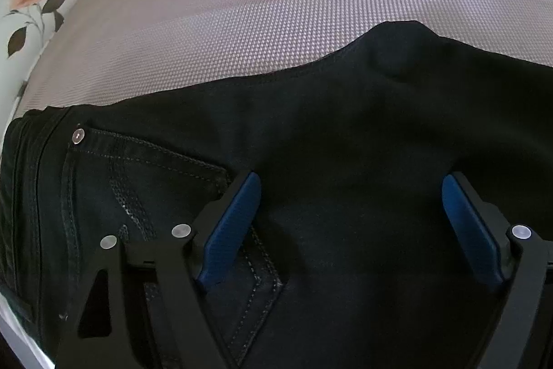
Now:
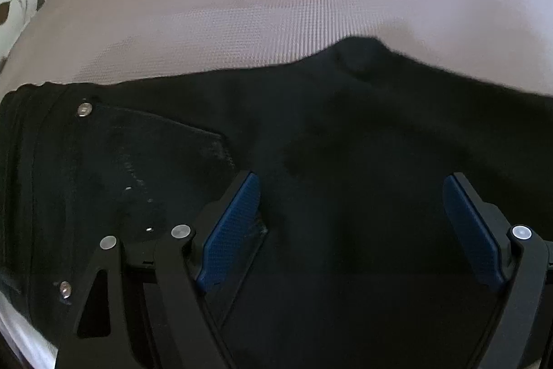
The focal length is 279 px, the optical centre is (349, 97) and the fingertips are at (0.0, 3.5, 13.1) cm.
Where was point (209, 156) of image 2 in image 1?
[214, 190]
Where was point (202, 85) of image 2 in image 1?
[211, 98]
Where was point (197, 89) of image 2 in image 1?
[205, 103]
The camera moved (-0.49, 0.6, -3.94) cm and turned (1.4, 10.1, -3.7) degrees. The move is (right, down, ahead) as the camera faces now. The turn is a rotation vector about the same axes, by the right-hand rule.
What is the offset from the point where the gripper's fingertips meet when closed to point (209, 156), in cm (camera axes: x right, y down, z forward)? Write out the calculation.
In image 1: (214, 190)
Lens distortion: noticeable, but triangulation still works here
With the camera's turn undone = (214, 190) rotated by (-1.4, -10.1, 3.7) degrees = (138, 197)
Shift in x = 138 − 209 = -71 px
Pixels from centre = 138 − 349 = -211 px
Depth = (focal length × move right − pixels from centre × move ahead) / shift = (279 × (-0.49) − (-211) × (-3.94)) / (-71) = (-136.71 − 831.34) / (-71) = -968.05 / (-71) = 13.6 cm
Right of the camera ≈ -7.6 cm
Down from the camera ≈ 3.2 cm
From the fingertips = (right, down, depth) − fingertips = (-7.6, 3.2, 13.6) − (0.0, 3.5, 13.1) = (-7.6, -0.3, 0.5) cm
Is that point where the fingertips would close? no
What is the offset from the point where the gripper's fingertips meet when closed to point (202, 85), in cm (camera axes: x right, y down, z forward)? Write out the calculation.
In image 1: (211, 98)
Lens distortion: noticeable, but triangulation still works here
With the camera's turn undone = (211, 98) rotated by (-1.4, -10.1, 3.7) degrees = (143, 94)
Shift in x = 143 − 202 = -59 px
Pixels from centre = 143 − 349 = -206 px
Depth = (focal length × move right − pixels from centre × move ahead) / shift = (279 × (-0.49) − (-206) × (-3.94)) / (-59) = (-136.71 − 811.64) / (-59) = -948.35 / (-59) = 16.1 cm
Right of the camera ≈ -9.4 cm
Down from the camera ≈ -0.8 cm
From the fingertips = (right, down, depth) − fingertips = (-9.4, -0.8, 16.1) − (0.0, 3.5, 13.1) = (-9.4, -4.3, 3.0) cm
Is that point where the fingertips would close? no
